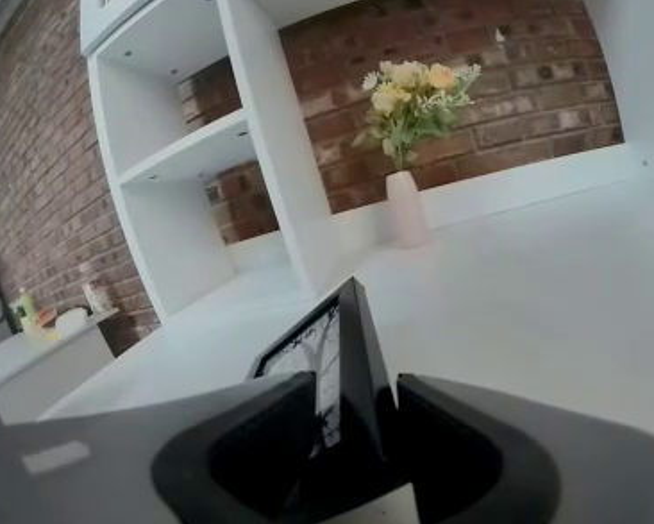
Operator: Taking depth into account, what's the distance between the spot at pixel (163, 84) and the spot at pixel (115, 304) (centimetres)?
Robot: 82.0 cm
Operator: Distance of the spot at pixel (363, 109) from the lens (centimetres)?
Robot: 53.1 cm
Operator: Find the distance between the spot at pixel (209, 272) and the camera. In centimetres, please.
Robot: 53.6 cm
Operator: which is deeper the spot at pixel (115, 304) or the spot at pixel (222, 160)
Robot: The spot at pixel (115, 304)
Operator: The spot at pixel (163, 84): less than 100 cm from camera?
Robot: Yep
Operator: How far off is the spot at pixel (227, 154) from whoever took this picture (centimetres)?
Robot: 42.9 cm
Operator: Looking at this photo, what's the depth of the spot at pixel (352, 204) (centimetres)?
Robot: 60.2 cm
